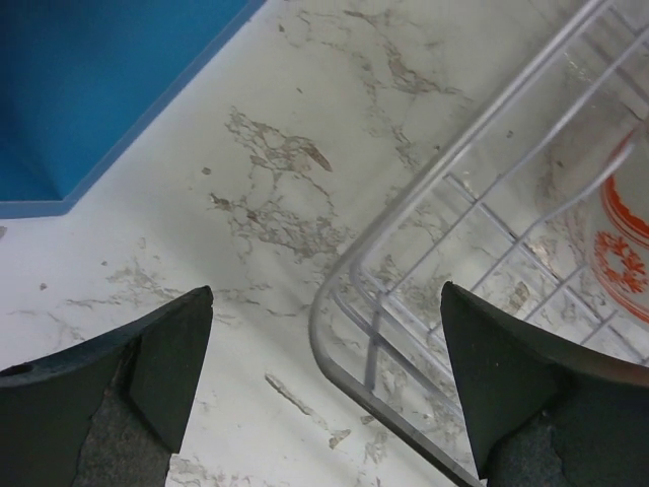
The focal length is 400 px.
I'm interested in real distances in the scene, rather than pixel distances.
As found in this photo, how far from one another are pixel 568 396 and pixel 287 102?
0.612 ft

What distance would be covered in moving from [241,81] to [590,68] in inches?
7.20

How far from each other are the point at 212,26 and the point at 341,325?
17.1 cm

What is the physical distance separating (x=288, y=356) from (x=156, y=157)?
0.133 metres

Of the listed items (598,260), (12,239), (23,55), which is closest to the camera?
(598,260)

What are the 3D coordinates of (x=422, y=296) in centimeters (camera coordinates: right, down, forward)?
(5.1, 2.9, 22.2)

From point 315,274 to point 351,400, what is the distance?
77mm

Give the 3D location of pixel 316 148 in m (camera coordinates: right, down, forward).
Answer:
(-0.007, -0.052, 0.214)

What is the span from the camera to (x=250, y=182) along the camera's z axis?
0.217 metres

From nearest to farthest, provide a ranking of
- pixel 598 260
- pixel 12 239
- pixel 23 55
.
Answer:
1. pixel 598 260
2. pixel 23 55
3. pixel 12 239

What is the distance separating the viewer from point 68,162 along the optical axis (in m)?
0.208

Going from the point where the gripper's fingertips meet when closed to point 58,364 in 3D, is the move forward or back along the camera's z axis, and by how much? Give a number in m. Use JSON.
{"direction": "back", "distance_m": 0.072}

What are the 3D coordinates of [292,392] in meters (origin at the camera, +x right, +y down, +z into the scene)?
(-0.022, 0.085, 0.230)

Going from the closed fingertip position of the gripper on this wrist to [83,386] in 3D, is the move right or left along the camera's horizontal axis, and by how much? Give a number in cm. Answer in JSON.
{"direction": "left", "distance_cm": 4.4}

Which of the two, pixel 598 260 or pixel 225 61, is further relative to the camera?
pixel 225 61

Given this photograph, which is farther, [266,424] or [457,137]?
[266,424]

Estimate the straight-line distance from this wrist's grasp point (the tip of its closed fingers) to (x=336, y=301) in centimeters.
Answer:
7.6

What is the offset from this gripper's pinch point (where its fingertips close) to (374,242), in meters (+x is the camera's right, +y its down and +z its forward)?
(0.026, -0.020, 0.070)

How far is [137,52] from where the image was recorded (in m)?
0.201

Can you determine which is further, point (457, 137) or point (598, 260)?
point (457, 137)

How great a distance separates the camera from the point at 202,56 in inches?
7.98

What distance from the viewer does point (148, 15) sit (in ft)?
0.650

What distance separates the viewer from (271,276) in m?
0.223

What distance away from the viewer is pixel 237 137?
0.214 metres

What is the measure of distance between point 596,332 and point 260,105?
0.737 feet

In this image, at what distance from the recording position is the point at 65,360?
80 millimetres

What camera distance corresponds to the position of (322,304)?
0.735 feet
